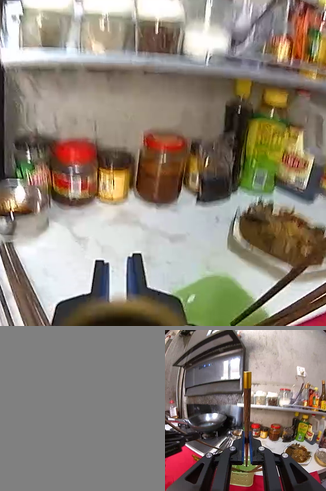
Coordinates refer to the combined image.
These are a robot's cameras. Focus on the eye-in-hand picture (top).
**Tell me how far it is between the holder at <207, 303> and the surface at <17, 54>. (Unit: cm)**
39.7 cm

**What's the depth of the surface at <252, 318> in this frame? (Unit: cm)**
27.3 cm

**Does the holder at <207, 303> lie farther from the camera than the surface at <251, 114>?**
No

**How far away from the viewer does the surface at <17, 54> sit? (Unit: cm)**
44.1 cm

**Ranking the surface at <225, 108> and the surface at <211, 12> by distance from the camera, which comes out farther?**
The surface at <225, 108>

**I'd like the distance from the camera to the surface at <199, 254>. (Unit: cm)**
56.8 cm

